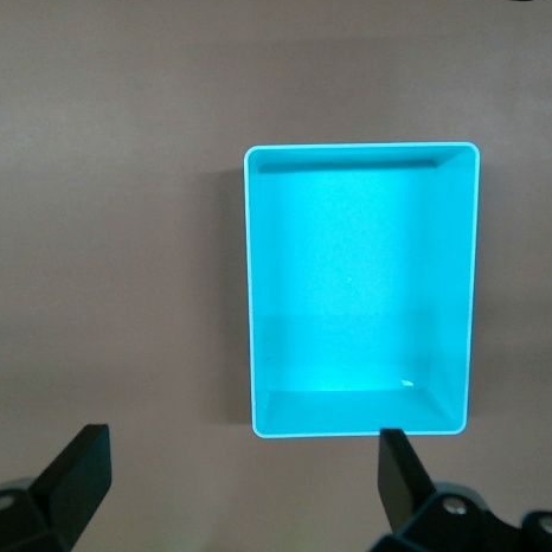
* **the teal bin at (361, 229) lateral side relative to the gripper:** right
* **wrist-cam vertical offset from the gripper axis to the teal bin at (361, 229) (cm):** up by 6.2
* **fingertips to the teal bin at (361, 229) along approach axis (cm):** 41.3
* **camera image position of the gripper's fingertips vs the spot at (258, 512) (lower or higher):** higher
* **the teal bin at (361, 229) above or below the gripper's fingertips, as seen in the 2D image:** above
